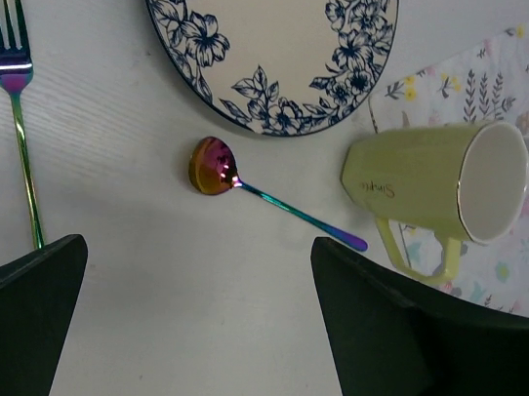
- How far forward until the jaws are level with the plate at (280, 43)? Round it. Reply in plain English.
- The fingertips would draw even with the plate at (280, 43) after a forward move of 19 centimetres.
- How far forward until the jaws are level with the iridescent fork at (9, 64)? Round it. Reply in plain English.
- The fingertips would draw even with the iridescent fork at (9, 64) after a forward move of 11 centimetres.
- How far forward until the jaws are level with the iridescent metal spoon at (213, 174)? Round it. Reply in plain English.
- The fingertips would draw even with the iridescent metal spoon at (213, 174) after a forward move of 9 centimetres.
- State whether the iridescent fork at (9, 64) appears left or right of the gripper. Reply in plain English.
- Compared with the jaws, the iridescent fork at (9, 64) is off to the left.
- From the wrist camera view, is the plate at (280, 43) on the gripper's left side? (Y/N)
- N
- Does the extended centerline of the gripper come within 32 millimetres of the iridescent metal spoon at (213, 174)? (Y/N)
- N
